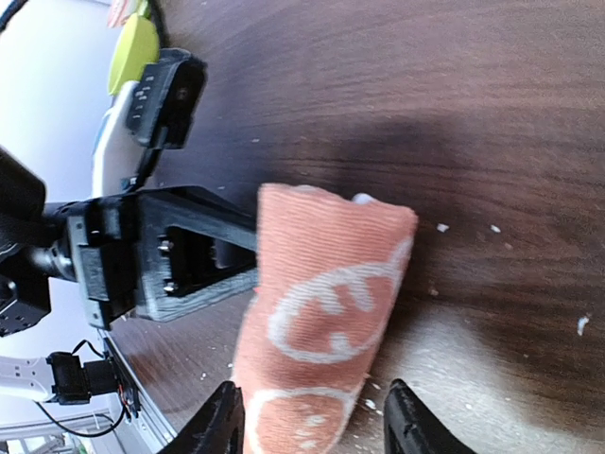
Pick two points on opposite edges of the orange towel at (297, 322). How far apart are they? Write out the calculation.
True span ~ 5.0 cm
Edges: (246, 315), (382, 334)
Span in the image = sqrt((382 - 246)**2 + (334 - 315)**2) = 137 px
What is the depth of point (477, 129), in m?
0.108
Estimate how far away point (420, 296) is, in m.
0.125
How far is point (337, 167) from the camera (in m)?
0.155
